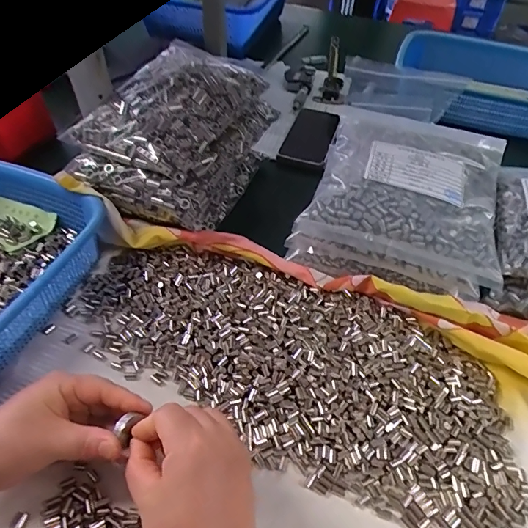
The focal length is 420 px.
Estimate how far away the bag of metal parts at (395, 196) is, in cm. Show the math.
Edges: (294, 221), (502, 278)
Real size ≈ 23.5 cm
Size in pixels = sqrt((502 - 294)^2 + (278 - 221)^2) = 216 px
Distance from the camera = focal length * real size / size in pixels = 420 * 23.5 / 216 = 45.7 cm
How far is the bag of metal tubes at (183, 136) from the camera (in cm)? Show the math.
Edges: (235, 63), (123, 213)
Real size ≈ 22.1 cm
Size in pixels = sqrt((235 - 123)^2 + (213 - 63)^2) = 187 px
Distance from the camera = focal length * real size / size in pixels = 420 * 22.1 / 187 = 49.6 cm
